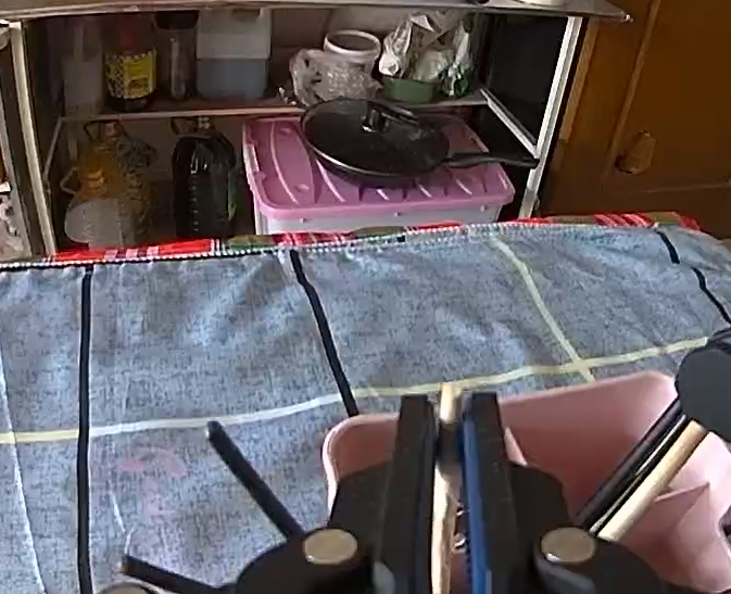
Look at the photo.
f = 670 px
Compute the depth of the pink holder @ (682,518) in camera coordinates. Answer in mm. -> 244 mm
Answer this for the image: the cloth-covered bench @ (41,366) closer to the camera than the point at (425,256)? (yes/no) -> yes
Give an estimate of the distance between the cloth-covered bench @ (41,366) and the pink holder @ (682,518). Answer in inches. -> 14.8 in
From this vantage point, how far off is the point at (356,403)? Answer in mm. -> 410 mm
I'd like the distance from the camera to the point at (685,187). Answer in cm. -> 168.7 cm
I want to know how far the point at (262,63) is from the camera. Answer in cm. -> 135.8 cm
